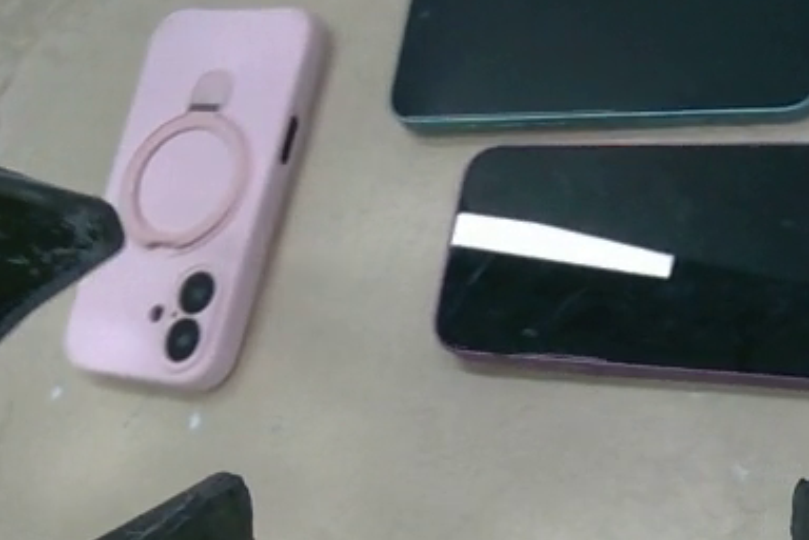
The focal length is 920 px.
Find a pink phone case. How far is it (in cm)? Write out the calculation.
Pixel: (232, 68)
Endpoints: (140, 380), (251, 10)
Apparent span = sqrt((251 - 140)^2 + (380 - 10)^2) = 386 px
True span: about 14.8 cm
Distance = focal length * true span / apparent span = 920 * 14.8 / 386 = 35.3 cm
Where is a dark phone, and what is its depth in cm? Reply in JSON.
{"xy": [647, 24], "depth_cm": 29.1}
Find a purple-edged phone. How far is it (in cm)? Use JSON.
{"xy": [734, 262], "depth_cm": 26.0}
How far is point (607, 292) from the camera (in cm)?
27.1
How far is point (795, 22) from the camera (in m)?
0.273
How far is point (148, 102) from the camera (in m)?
0.357
